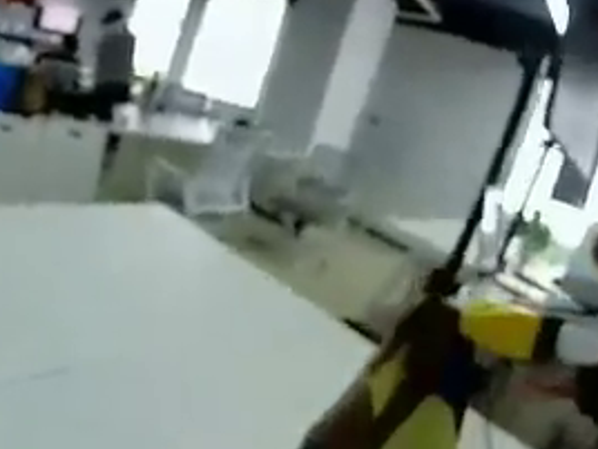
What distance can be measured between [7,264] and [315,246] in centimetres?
366.7

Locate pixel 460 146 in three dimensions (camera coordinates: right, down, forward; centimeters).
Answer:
(173.3, -86.2, 484.1)

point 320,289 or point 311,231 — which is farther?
point 311,231

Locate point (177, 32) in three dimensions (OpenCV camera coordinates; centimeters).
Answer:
(-177.1, -292.4, 655.6)

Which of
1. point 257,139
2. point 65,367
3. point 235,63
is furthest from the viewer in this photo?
point 235,63

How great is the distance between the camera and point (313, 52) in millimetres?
4427

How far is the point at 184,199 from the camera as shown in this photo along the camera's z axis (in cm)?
236.3

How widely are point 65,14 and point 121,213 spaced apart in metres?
4.556

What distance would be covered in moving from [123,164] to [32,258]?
8.407ft

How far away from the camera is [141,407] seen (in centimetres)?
53.0

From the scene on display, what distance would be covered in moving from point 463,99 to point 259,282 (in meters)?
4.480

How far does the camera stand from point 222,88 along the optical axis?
21.195 feet

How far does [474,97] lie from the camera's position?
15.593 ft

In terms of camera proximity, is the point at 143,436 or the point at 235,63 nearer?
the point at 143,436

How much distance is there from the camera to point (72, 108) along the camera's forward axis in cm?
241.3

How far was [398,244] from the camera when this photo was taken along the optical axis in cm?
536.5

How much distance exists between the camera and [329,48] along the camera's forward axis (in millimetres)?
4318

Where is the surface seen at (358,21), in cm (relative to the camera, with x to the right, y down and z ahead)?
(58.4, -197.0, 426.5)

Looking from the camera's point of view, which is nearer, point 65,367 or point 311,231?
point 65,367

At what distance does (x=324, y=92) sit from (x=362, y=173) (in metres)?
1.389

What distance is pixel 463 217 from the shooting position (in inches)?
189.89

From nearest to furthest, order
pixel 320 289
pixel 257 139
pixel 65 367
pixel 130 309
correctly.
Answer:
pixel 65 367 → pixel 130 309 → pixel 257 139 → pixel 320 289

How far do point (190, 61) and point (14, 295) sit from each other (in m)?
6.718
